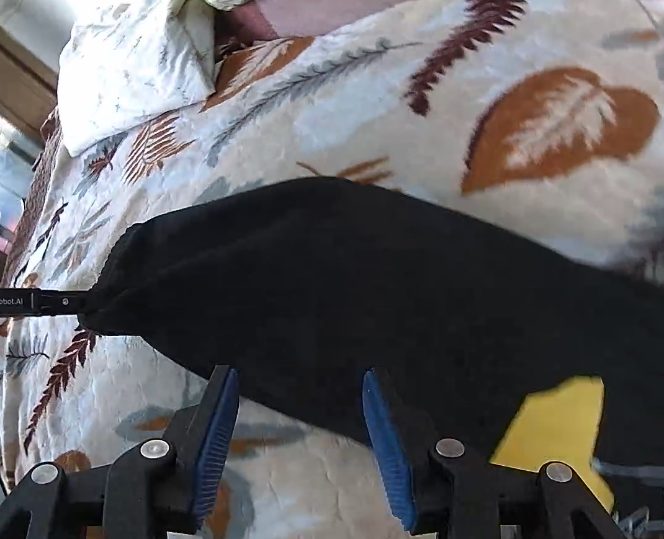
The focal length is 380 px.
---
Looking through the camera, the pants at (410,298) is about 19.6 cm away.
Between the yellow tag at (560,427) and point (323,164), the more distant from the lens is point (323,164).
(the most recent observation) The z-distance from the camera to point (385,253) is 21.2 cm.
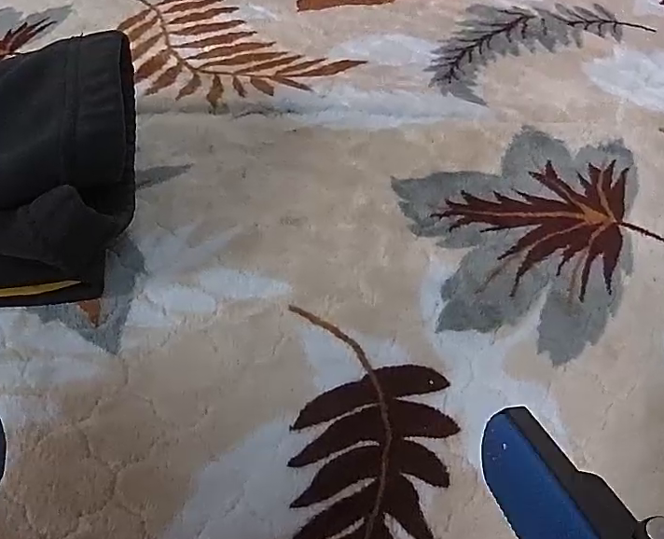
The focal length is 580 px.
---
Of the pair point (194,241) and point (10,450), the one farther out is point (194,241).
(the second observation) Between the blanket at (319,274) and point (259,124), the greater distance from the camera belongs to point (259,124).
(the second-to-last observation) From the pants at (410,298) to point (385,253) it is 3.0 cm.
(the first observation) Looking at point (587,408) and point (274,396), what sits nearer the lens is point (587,408).
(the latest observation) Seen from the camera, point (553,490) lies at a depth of 8.8 cm.
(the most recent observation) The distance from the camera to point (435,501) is 18.0 cm.
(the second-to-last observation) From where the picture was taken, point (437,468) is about 7.3 cm away.
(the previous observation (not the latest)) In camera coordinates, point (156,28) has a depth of 40.6 cm.
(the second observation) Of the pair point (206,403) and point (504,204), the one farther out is point (504,204).
